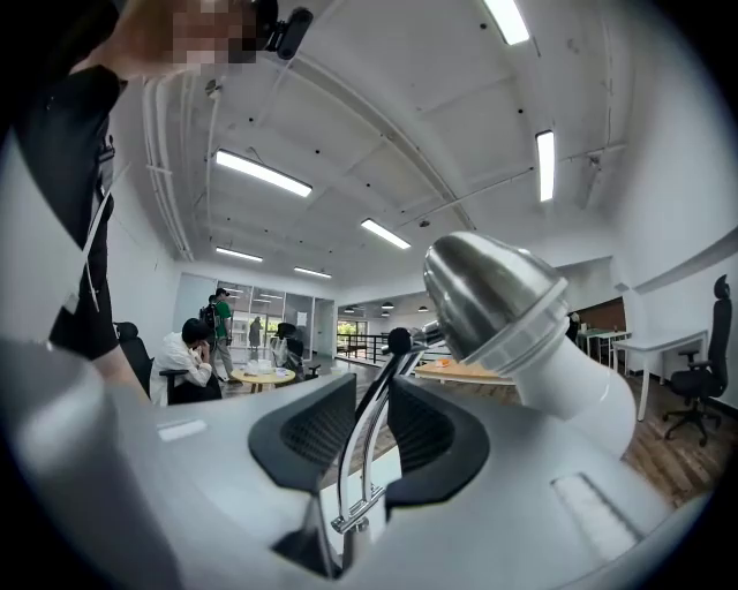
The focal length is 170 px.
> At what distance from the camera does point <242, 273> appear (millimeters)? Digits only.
4569
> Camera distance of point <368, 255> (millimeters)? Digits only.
5712
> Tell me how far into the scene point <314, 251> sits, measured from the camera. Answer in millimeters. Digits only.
5573
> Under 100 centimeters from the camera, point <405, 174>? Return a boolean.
false
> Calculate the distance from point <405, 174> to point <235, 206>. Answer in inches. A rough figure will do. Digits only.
146
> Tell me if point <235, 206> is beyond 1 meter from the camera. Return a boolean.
true
